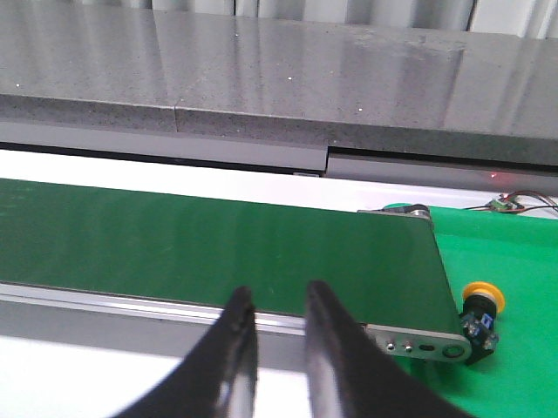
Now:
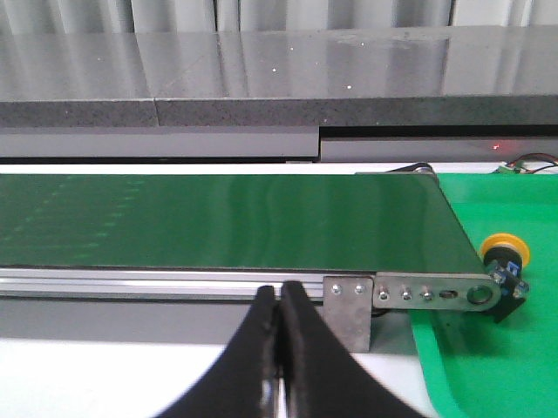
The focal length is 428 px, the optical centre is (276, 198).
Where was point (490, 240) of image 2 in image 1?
[470, 287]
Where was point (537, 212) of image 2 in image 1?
[520, 253]
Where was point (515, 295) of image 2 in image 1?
[485, 347]
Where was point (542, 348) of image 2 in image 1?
[502, 393]
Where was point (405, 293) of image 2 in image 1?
[390, 344]
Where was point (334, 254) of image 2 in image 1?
hidden
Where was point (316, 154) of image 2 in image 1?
[323, 168]
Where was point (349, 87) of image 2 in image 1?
[359, 107]
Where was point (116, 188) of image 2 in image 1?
[139, 208]
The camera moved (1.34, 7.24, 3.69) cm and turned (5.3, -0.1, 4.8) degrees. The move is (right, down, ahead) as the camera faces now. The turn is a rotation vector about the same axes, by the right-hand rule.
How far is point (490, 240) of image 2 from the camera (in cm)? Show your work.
Same point in image 1: (470, 287)
Lens distortion: small
Without the rotation = (470, 287) rotated by (-5.3, 0.1, -4.8) degrees = (484, 312)
Disparity in y = 312 − 240 = 72 px
Pixels from centre = 312 − 198 = 114 px
Depth = (focal length × move down − pixels from centre × move ahead) / disparity = (428 × 7.24 − 114 × 3.69) / 72 = (3098.72 − 420.66) / 72 = 2678.06 / 72 = 37.2 cm
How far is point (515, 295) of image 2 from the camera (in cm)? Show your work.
Same point in image 1: (485, 347)
Lens distortion: small
Without the rotation = (485, 347) rotated by (-5.3, 0.1, -4.8) degrees = (507, 374)
Disparity in y = 374 − 295 = 79 px
Pixels from centre = 374 − 198 = 176 px
Depth = (focal length × move down − pixels from centre × move ahead) / disparity = (428 × 7.24 − 176 × 3.69) / 79 = (3098.72 − 649.44) / 79 = 2449.28 / 79 = 31.0 cm
